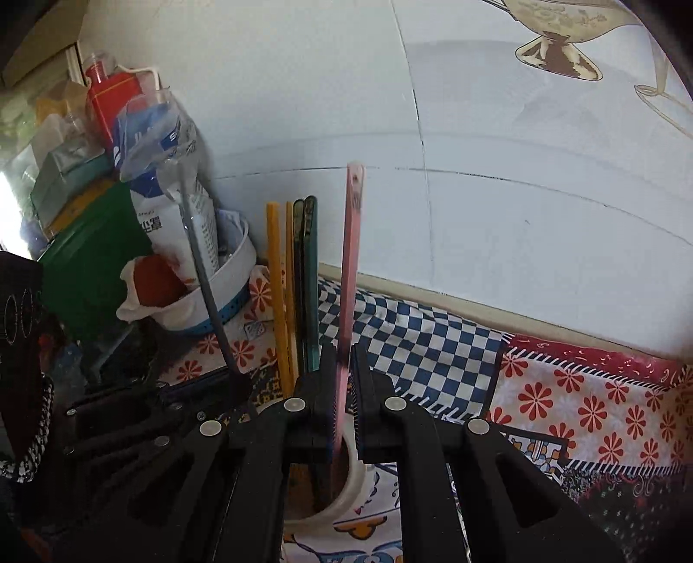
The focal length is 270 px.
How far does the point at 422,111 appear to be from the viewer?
14.4 centimetres

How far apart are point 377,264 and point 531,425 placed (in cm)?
22.8

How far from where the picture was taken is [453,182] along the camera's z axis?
0.171 meters

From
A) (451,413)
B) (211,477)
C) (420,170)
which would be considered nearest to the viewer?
(211,477)

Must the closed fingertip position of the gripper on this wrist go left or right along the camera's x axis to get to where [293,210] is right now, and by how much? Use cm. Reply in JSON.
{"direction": "left", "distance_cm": 2.6}

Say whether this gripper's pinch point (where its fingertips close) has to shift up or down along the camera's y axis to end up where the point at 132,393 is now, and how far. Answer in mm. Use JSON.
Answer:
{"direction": "down", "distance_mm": 25}

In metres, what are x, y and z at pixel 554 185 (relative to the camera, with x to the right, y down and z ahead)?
(0.140, -0.065, 0.122)

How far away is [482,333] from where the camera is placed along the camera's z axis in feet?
0.772

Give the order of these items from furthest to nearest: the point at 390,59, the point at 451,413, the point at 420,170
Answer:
the point at 451,413, the point at 420,170, the point at 390,59

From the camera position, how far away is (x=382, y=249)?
10.26 inches

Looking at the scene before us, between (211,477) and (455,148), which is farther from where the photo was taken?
(455,148)

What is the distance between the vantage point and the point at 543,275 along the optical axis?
0.170m

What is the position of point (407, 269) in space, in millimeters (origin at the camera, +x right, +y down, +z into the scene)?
(69, -17, 259)

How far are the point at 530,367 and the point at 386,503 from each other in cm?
18.6

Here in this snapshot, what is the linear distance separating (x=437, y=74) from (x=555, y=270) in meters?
0.167

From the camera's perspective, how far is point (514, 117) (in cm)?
11.1

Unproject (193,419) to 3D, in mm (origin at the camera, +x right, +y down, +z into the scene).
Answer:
(-67, 62, 99)

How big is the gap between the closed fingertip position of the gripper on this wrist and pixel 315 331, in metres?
0.022

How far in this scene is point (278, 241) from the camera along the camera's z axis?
0.142m

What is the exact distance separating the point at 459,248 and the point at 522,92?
5.41 inches

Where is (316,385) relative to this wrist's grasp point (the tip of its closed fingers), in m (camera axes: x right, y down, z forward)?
(-0.009, -0.001, -0.038)

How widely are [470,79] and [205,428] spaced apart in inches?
8.26

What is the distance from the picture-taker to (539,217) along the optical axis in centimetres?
14.4

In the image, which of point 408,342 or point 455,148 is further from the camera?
point 408,342

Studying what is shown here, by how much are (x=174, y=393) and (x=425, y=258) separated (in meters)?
0.224

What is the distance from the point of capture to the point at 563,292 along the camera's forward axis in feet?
0.540

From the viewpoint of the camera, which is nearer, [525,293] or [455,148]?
[455,148]
